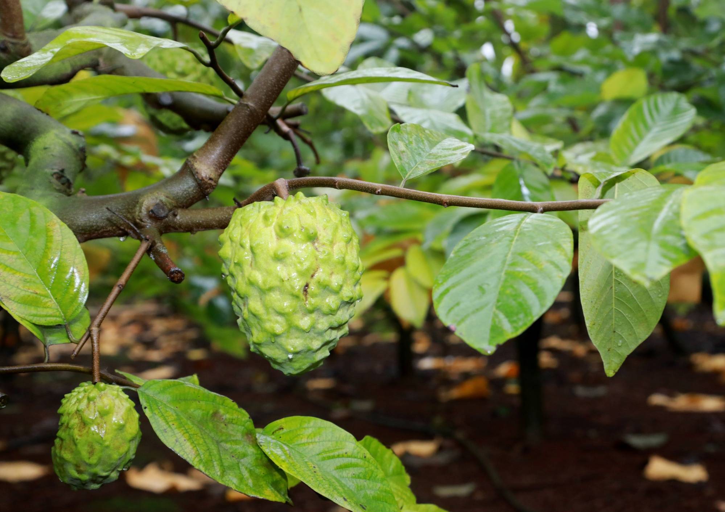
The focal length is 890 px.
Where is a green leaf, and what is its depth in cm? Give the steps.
Location: (613, 287)
Edge pixels: (608, 183), (615, 373)
Size in the image = √((615 − 608)² + (373 − 183)²) = 190 px
Physical size ≈ 11.7 cm
Depth = focal length × physical size ÷ size in the image = 890 × 11.7 ÷ 190 = 54.8 cm
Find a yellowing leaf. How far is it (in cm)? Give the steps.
Location: (408, 297)
Edge pixels: (396, 268), (421, 326)
Size in the image = √((421 − 396)² + (326 − 268)²) = 63 px
Physical size ≈ 7.7 cm
Depth = focal length × physical size ÷ size in the image = 890 × 7.7 ÷ 63 = 108.8 cm
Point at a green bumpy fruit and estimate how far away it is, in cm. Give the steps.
Location: (293, 278)
Edge pixels: (287, 198), (300, 372)
Size in the image = √((300 − 287)² + (372 − 198)²) = 174 px
Physical size ≈ 10.9 cm
Depth = focal length × physical size ÷ size in the image = 890 × 10.9 ÷ 174 = 55.8 cm
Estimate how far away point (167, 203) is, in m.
0.603
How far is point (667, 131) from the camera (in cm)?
90.7
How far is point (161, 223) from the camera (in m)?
0.600
